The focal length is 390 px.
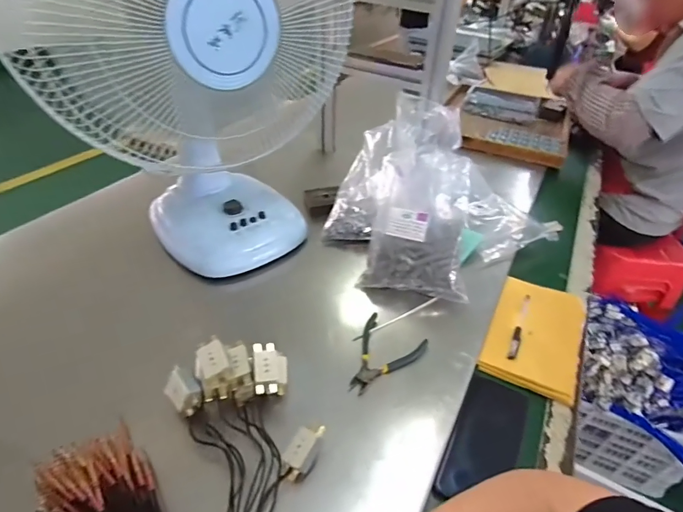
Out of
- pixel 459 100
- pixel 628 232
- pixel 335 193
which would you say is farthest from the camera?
pixel 459 100

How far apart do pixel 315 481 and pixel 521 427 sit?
0.256 metres

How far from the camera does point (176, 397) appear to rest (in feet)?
1.435

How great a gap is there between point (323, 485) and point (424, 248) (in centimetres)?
35.3

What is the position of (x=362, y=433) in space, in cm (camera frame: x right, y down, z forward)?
(2.5, 20.6, 45.4)

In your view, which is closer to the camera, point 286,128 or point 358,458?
point 358,458

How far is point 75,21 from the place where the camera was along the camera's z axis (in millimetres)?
472

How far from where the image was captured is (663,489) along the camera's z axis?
3.695 ft

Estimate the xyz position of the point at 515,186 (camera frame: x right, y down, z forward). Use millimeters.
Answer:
(444, -177, 970)

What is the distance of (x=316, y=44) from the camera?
59.9 cm

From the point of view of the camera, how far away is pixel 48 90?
0.475 m

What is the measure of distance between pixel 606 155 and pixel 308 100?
3.302 feet

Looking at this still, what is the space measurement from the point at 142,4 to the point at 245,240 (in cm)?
34.4

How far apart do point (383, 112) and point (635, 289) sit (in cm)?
106.7

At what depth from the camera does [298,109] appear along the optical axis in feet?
2.104

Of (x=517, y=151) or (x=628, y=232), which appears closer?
(x=517, y=151)

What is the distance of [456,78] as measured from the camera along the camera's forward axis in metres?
1.572

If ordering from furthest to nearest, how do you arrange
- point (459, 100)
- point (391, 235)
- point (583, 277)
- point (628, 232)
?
point (459, 100) > point (628, 232) > point (583, 277) > point (391, 235)

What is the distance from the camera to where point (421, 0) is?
0.731m

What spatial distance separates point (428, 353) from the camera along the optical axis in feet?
1.772

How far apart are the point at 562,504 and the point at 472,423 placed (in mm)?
188

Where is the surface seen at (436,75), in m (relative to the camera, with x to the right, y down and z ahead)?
(0.197, -0.371, 0.797)
